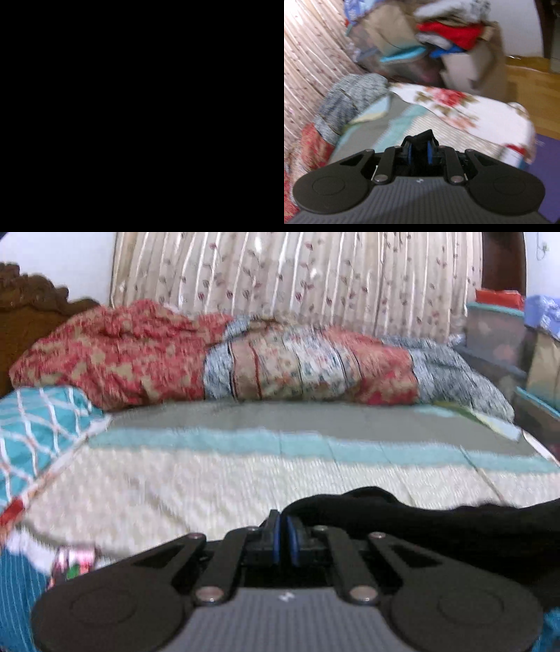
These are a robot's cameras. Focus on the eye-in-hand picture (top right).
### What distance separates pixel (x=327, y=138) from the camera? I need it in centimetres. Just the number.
61.6

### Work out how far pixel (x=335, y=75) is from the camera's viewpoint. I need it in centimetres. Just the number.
105.4

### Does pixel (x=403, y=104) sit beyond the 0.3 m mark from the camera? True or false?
True.

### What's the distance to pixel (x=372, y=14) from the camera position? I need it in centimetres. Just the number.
38.5

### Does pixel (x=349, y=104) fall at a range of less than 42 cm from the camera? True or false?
False.

